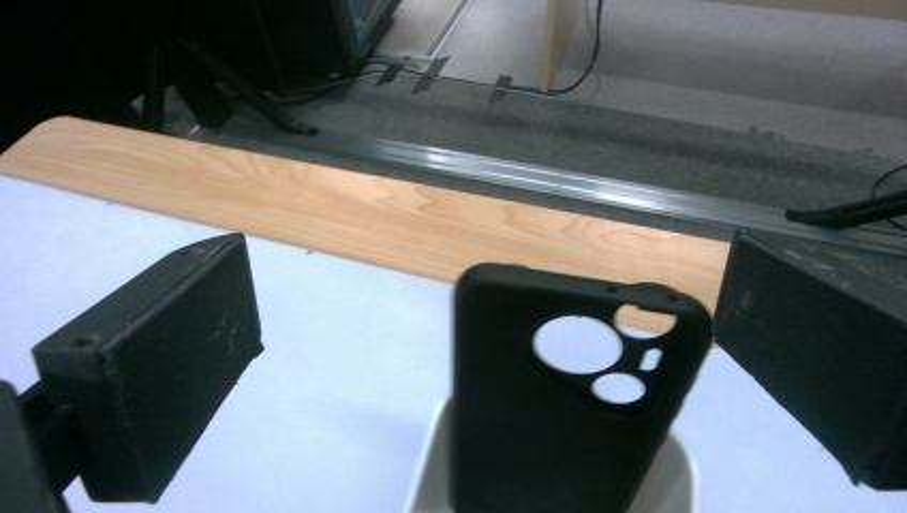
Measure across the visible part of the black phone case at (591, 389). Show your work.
True span ≈ 7.9 cm
Edges: (454, 387), (687, 392)
Apparent span = √((687 − 454)² + (392 − 387)²) = 233 px
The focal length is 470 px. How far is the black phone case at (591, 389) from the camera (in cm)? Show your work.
Depth = focal length × true span ÷ apparent span = 470 × 7.9 ÷ 233 = 15.9 cm
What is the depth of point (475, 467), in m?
0.194
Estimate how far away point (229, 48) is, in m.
1.303
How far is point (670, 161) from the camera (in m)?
1.279
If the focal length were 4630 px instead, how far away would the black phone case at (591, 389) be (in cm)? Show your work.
Depth = focal length × true span ÷ apparent span = 4630 × 7.9 ÷ 233 = 157.0 cm
